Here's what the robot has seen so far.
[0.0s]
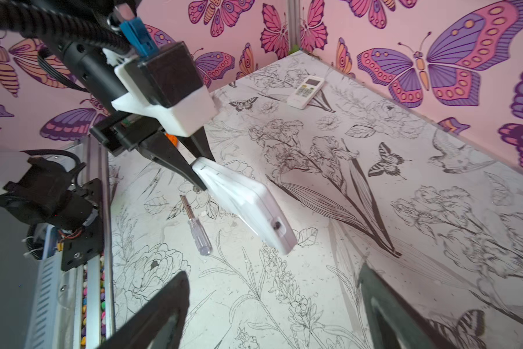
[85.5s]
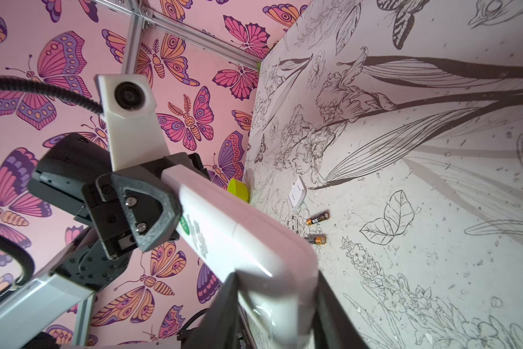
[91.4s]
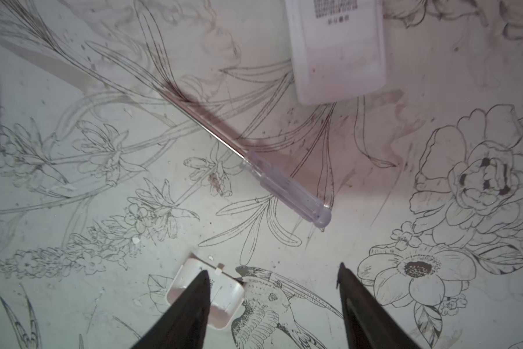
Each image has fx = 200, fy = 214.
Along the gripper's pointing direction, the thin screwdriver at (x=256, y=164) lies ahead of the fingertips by 6.9 cm.
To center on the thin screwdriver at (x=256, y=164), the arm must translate left.
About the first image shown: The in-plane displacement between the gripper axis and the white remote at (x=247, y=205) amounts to 1.4 cm to the left and 1.7 cm up.
